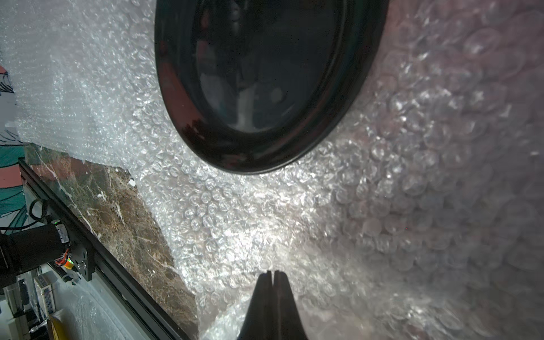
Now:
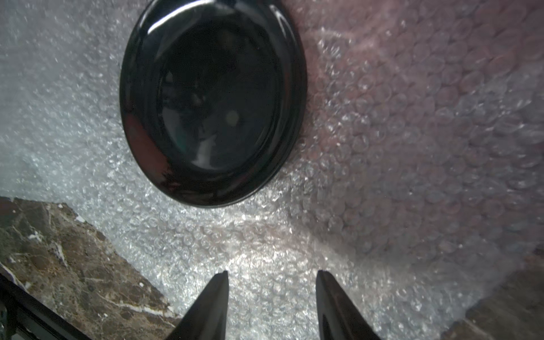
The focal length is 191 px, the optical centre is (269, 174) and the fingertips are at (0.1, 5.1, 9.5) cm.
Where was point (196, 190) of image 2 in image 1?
[219, 148]
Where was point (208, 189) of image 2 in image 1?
[231, 151]
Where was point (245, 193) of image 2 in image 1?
[270, 165]
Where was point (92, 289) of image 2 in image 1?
[143, 247]
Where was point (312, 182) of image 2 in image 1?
[355, 171]
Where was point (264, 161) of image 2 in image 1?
[294, 132]
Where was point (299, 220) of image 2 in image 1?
[327, 211]
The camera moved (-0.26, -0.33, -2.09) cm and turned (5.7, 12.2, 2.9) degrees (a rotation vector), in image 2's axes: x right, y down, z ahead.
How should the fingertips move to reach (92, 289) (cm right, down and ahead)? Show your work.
In image 1: (143, 247)
Lens distortion: small
Without the rotation = (143, 247) rotated by (-5.7, -12.2, -2.9) degrees = (70, 296)
Parallax in x = 70 − 92 = -22 px
Pixels from centre = 70 − 269 = -199 px
Depth = (focal length × move right − pixels from centre × move ahead) ÷ parallax = (191 × (-0.26) − (-199) × (-2.09)) ÷ (-22) = (-49.66 − 415.91) ÷ (-22) = -465.57 ÷ (-22) = 21.2 cm
Right of the camera ≈ -19.7 cm
Down from the camera ≈ 11.9 cm
From the fingertips = (right, down, depth) − fingertips = (-19.7, 11.9, 21.2) − (0.1, 5.1, 9.5) = (-19.8, 6.8, 11.7) cm
Between the fingers? no
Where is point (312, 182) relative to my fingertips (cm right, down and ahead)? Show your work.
In image 1: (355, 171)
Lens distortion: small
Without the rotation = (355, 171) rotated by (-5.7, -12.2, -2.9) degrees = (310, 187)
Parallax in y = 187 − 182 = 5 px, too small to triangulate
Estimated depth ≈ 13.4 cm
Right of the camera = (x − centre x) × depth ÷ focal length = (312 − 269) × 13.4 ÷ 191 = 3.0 cm
Down from the camera = (y − centre y) × depth ÷ focal length = (182 − 174) × 13.4 ÷ 191 = 0.6 cm
From the fingertips = (right, down, depth) − fingertips = (3.0, 0.6, 13.4) − (0.1, 5.1, 9.5) = (2.9, -4.5, 3.9) cm
Between the fingers? no
